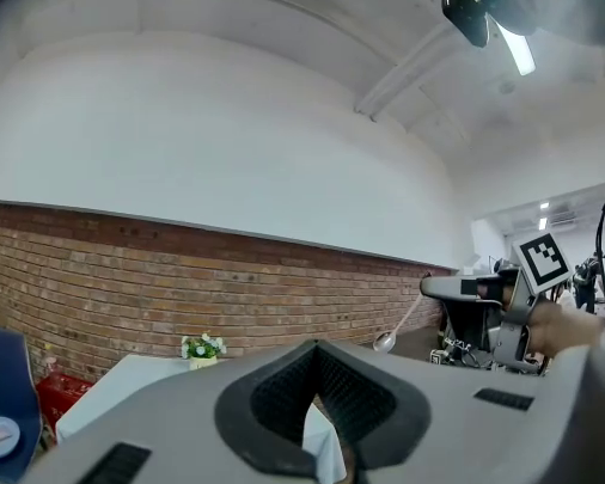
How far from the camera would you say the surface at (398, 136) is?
It's about 66.3 in away.
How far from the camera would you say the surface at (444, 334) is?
It's about 34.8 in away.
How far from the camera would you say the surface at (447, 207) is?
It's about 76.2 in away.
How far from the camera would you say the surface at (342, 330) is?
It's about 44.0 in away.
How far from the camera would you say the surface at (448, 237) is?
It's about 71.0 in away.
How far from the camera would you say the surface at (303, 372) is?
It's about 3.4 in away.
